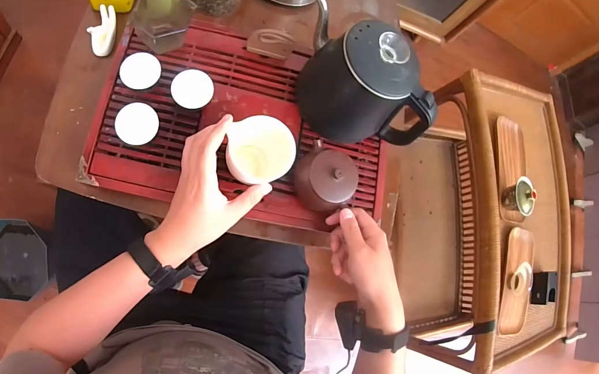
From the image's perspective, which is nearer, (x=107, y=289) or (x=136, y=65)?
(x=107, y=289)

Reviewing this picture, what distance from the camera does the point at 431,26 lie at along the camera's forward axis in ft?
4.422

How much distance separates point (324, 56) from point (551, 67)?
2.484 m

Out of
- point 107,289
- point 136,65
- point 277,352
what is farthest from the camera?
point 277,352

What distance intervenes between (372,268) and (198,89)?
30.7cm

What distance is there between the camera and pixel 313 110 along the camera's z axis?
0.500 m

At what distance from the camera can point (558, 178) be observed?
0.825 m

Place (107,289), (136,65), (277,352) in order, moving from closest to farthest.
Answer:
(107,289) < (136,65) < (277,352)

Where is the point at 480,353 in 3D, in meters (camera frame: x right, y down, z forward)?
(0.425, 0.369, 0.661)

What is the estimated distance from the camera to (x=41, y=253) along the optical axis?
0.738 metres

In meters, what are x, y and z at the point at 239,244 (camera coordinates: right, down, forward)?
(-0.110, 0.108, 0.647)

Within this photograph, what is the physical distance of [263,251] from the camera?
632 millimetres

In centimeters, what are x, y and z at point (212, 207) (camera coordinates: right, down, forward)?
(-9.5, 2.3, 38.2)

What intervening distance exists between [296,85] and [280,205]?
0.593 ft

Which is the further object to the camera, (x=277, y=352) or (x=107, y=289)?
(x=277, y=352)

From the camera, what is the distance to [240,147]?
45.3 cm

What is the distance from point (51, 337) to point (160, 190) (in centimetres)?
23.0

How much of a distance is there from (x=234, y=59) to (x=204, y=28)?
6.9cm

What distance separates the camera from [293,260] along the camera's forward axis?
0.638 metres

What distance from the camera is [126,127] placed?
0.384 meters

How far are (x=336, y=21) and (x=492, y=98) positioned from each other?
1.398ft

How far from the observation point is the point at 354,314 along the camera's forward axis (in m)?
0.454
